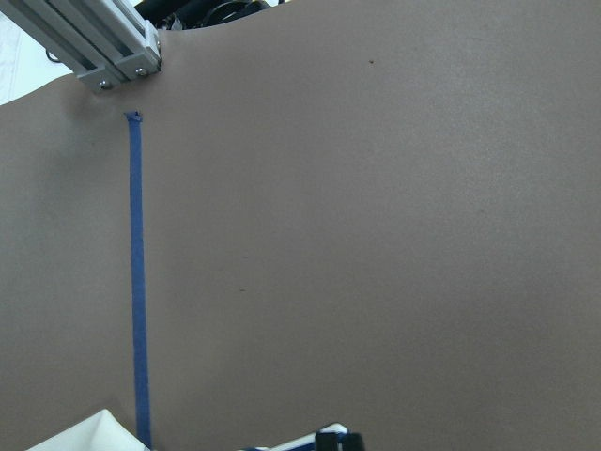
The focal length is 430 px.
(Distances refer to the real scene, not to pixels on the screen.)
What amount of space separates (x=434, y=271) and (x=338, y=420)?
9.8 cm

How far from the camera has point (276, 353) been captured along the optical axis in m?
0.255

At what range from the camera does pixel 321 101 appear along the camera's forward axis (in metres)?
0.302

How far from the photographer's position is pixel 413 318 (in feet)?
0.791

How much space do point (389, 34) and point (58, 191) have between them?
0.904 feet

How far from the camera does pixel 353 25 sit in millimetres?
314

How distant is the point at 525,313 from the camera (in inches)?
9.01

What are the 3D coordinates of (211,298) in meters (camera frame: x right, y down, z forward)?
(-0.057, 0.047, 0.277)

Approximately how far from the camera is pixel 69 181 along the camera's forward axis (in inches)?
13.37

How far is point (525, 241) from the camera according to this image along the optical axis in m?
0.239

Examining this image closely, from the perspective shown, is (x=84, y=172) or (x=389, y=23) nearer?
(x=389, y=23)

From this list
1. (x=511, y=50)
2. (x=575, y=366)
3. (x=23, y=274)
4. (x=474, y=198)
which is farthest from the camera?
(x=23, y=274)

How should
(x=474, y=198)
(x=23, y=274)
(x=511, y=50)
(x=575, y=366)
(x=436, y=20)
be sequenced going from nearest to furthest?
1. (x=575, y=366)
2. (x=474, y=198)
3. (x=511, y=50)
4. (x=436, y=20)
5. (x=23, y=274)

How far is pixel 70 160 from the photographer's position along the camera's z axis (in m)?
0.346

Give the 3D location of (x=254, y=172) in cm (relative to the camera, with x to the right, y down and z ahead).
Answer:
(-3.2, -3.5, 29.8)

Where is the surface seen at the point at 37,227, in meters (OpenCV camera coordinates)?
(-0.203, 0.003, 0.333)

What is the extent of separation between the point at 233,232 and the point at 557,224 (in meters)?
0.192

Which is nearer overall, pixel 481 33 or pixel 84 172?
pixel 481 33

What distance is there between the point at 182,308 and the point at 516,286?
0.653 ft

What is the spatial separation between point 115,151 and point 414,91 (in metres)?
0.226

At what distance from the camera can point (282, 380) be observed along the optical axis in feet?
0.817

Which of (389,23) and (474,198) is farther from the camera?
(389,23)

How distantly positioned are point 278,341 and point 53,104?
0.934ft
